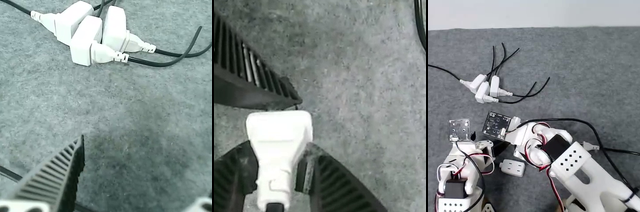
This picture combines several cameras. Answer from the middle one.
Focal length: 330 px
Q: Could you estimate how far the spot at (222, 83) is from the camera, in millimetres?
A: 103 mm
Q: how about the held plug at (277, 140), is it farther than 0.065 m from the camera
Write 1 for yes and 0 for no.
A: 1
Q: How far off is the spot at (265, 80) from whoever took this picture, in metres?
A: 0.124 m
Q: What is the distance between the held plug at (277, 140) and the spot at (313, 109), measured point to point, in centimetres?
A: 10.1 cm
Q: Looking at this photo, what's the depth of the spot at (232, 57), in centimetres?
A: 11.0 cm
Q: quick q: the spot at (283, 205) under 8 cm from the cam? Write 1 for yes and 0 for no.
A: 0
